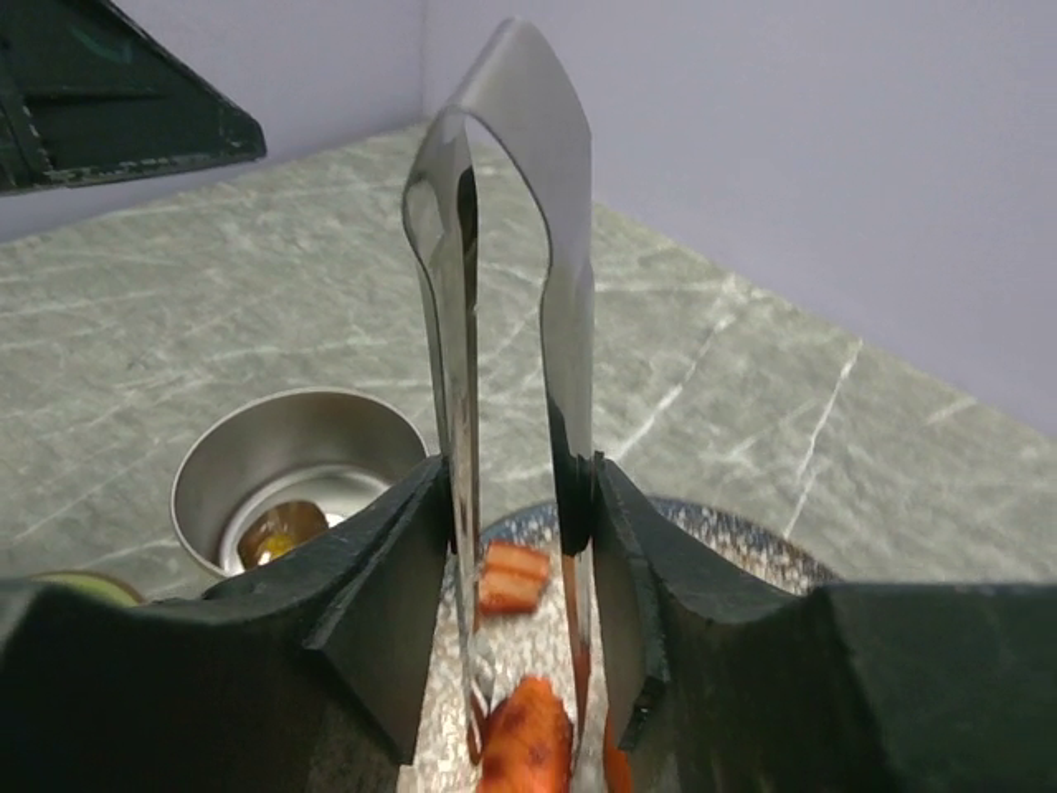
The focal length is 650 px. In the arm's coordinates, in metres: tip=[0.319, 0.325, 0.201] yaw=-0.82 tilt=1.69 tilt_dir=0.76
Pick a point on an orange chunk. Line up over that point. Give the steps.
Orange chunk: at (530, 745)
Where the gripper would land: (494, 730)
Offset right in the image ≈ 0.015 m
Offset up in the image ≈ -0.007 m
Image right, in the arm's axes = (cos(yaw), sin(yaw)) = (cos(-0.82), sin(-0.82)) = (0.682, -0.731)
Image up, in the arm's axes = (-sin(yaw), cos(yaw)) = (0.731, 0.682)
Move = offset right × image right + offset up × image up = 0.015 × (0.682, -0.731) + (-0.007) × (0.731, 0.682) = (0.005, -0.016) m
New position = tip + move = (0.319, 0.325) + (0.005, -0.016) = (0.324, 0.309) m
Length of the move = √(0.005² + (-0.016)²) = 0.017 m
Already lined up (within 0.02 m)? 0.017 < 0.02, so yes
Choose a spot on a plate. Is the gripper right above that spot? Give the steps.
Plate: at (727, 537)
Where the gripper would land: (494, 730)
Offset right in the image ≈ 0.124 m
Offset up in the image ≈ 0.110 m
Image right, in the arm's axes = (cos(yaw), sin(yaw)) = (cos(-0.82), sin(-0.82)) = (0.682, -0.731)
Image up, in the arm's axes = (-sin(yaw), cos(yaw)) = (0.731, 0.682)
Move = offset right × image right + offset up × image up = 0.124 × (0.682, -0.731) + 0.110 × (0.731, 0.682) = (0.165, -0.016) m
New position = tip + move = (0.319, 0.325) + (0.165, -0.016) = (0.484, 0.309) m
Length of the move = √(0.165² + (-0.016)²) = 0.166 m
Lined up (within 0.02 m)? 0.166 ≥ 0.02, so no
